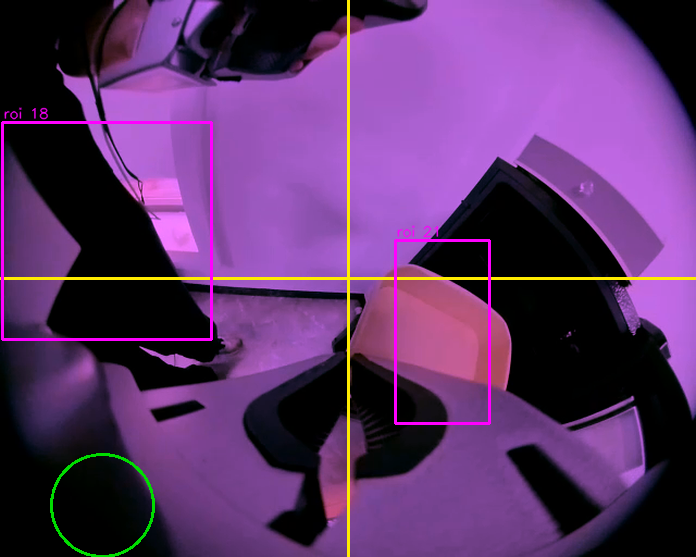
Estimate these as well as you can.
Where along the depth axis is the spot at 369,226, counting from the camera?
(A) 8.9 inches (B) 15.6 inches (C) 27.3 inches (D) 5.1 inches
C

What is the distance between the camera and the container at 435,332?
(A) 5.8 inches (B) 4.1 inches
A

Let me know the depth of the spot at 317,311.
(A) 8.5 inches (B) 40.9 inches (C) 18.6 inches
B

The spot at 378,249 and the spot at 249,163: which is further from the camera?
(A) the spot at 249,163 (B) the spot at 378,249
B

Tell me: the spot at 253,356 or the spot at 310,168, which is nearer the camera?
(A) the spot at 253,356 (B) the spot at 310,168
B

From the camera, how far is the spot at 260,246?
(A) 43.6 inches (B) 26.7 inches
B

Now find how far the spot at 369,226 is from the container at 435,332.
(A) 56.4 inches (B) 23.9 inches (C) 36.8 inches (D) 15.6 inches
B

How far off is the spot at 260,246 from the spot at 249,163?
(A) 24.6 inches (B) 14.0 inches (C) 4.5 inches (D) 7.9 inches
B

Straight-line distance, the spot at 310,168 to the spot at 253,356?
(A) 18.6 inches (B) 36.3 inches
B

